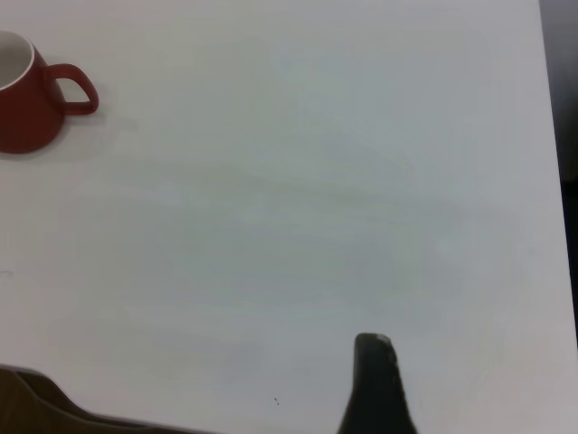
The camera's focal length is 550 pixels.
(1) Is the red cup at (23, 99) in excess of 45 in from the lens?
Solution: nope
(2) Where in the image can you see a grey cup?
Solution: no grey cup visible
